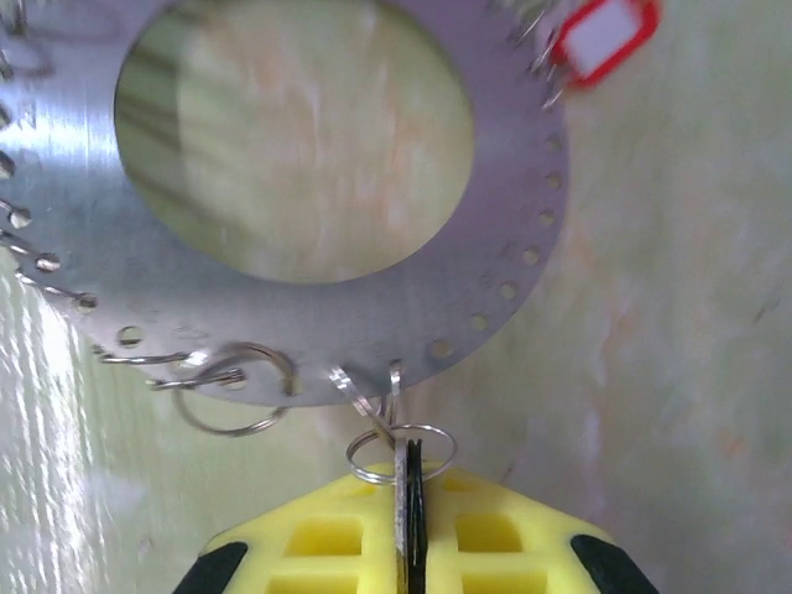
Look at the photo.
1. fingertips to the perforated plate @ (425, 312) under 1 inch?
No
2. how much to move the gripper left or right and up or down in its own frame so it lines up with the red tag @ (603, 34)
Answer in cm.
Right by 6.4 centimeters / up by 8.5 centimeters
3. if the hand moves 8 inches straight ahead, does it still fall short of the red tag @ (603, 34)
No
